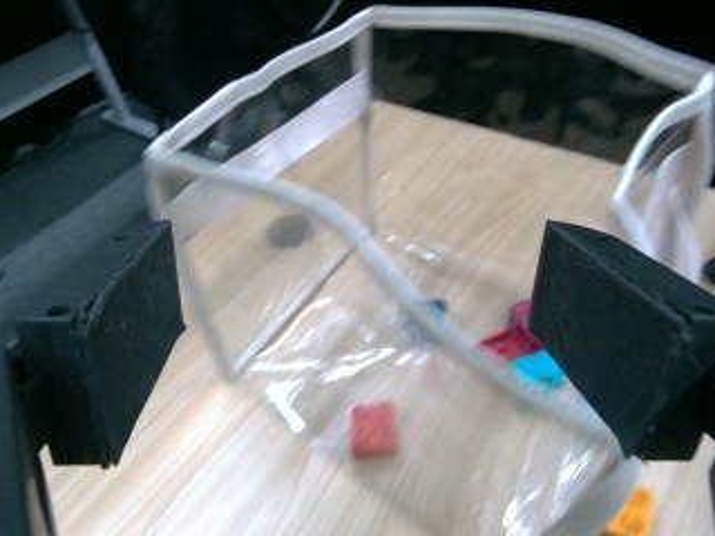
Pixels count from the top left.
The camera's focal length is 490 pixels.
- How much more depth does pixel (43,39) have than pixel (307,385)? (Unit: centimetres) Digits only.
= 133.3
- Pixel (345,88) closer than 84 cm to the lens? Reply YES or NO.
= YES
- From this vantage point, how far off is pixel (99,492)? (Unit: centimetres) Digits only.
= 33.0
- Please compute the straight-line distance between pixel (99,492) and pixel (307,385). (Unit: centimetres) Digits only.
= 16.4
